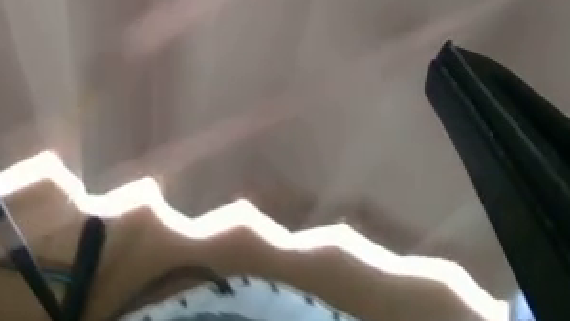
Of the point at [425, 224] and the point at [115, 75], the one nearer the lens is the point at [115, 75].
The actual distance between the point at [425, 224] and the point at [402, 308] is close to 8.9 inches.
The camera's distance to the point at [136, 279] comes out to 44.3 inches.
The camera is separated from the point at [402, 308] by 48.0 inches.
